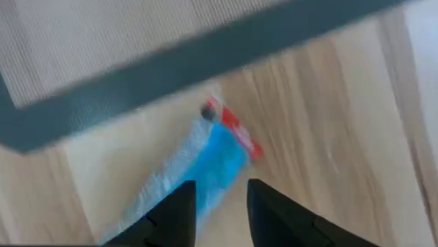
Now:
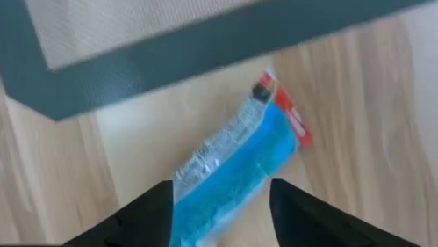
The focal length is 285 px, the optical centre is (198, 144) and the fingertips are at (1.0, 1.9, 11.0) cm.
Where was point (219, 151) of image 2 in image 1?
[175, 170]
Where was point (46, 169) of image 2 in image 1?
[17, 200]
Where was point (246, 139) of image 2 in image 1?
[198, 156]
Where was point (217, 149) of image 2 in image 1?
[173, 168]
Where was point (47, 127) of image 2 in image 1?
[16, 160]
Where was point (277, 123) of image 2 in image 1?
[224, 141]
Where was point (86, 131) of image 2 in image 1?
[54, 161]
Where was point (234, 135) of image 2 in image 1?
[187, 154]
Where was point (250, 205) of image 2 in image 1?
[210, 217]
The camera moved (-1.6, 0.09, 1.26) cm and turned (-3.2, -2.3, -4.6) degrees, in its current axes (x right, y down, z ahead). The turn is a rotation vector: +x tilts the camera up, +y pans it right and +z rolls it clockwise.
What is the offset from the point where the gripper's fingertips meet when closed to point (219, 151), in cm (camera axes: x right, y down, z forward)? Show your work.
Same point in image 1: (175, 170)
Lens distortion: small
Corrected for the turn = (175, 170) rotated by (3.2, 2.3, 4.6) degrees = (185, 153)
Parallax in x = 185 - 219 = -34 px
Pixels from centre = 185 - 198 = -13 px
Depth = (focal length · move right - pixels from centre · move ahead) / parallax = (285 · (-1.6) - (-13) · 1.26) / (-34) = (-456 - (-16.38)) / (-34) = -439.62 / (-34) = 12.9 cm
Right of the camera = (x - centre x) · depth / focal length = (219 - 198) · 12.9 / 285 = 1.0 cm
Down from the camera = (y - centre y) · depth / focal length = (151 - 144) · 12.9 / 285 = 0.3 cm
Offset = (right, down, depth) - fingertips = (1.0, 0.3, 12.9) - (1.0, 1.9, 11.0) = (0.0, -1.6, 1.9) cm
Would the fingertips close on that exact spot? no
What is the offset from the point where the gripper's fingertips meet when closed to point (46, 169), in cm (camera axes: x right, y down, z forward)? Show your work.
Same point in image 1: (17, 200)
Lens distortion: small, but the point shifts too little to triangulate reliably
Depth by eye ≈ 15.0 cm
Right of the camera = (x - centre x) · depth / focal length = (46 - 198) · 15.0 / 285 = -8.0 cm
Down from the camera = (y - centre y) · depth / focal length = (169 - 144) · 15.0 / 285 = 1.3 cm
Offset = (right, down, depth) - fingertips = (-8.0, 1.3, 15.0) - (1.0, 1.9, 11.0) = (-9.0, -0.6, 4.0) cm
Would the fingertips close on that exact spot? no
